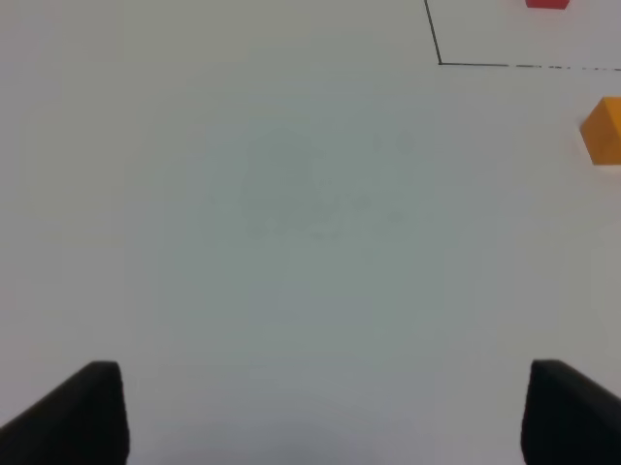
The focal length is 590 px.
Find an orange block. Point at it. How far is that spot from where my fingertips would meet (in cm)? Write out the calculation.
Where the fingertips would meet: at (332, 379), depth ≈ 12.4 cm
Orange block: at (600, 130), depth ≈ 49.1 cm
Forward = object depth − fingertip depth = 49.1 − 12.4 = 36.7 cm
Right of the fingertips ≈ 23.1 cm
Down from the fingertips ≈ -11.8 cm
Straight-line distance = √(forward² + right² + down²) = √(36.7² + 23.1² + (-11.8)²) = 44.9 cm
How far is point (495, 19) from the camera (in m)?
0.586
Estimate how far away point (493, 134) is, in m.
0.502
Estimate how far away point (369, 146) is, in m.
0.477
